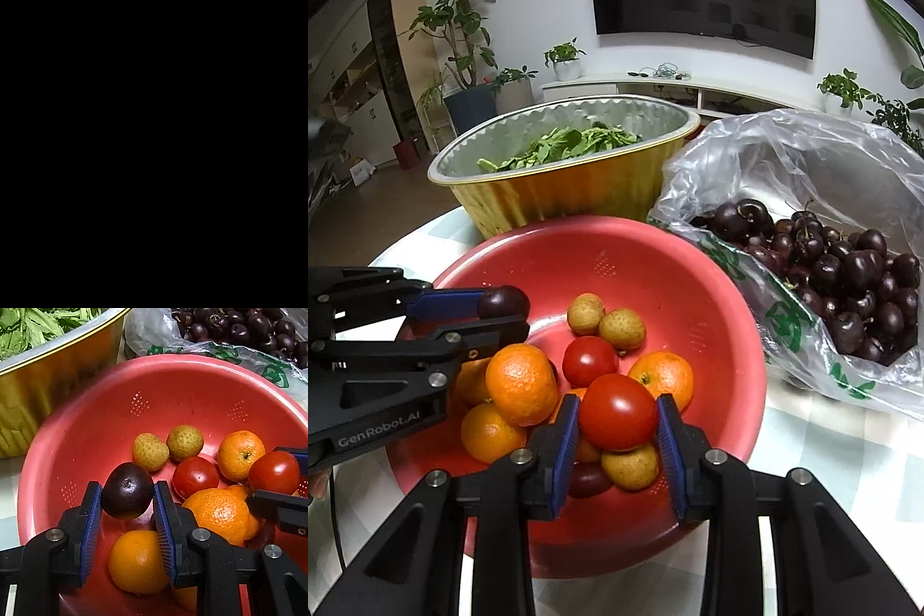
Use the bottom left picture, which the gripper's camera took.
<question>Planning a pinch grasp on the dark purple plum at (126, 491): how wide is it? (in centimeters)</question>
<answer>About 2.4 cm.</answer>
<question>What's the spatial distance between the red colander bowl at (173, 381) and the dark purple plum at (126, 491)? (in centimeters)</question>
<answer>About 9.2 cm.</answer>
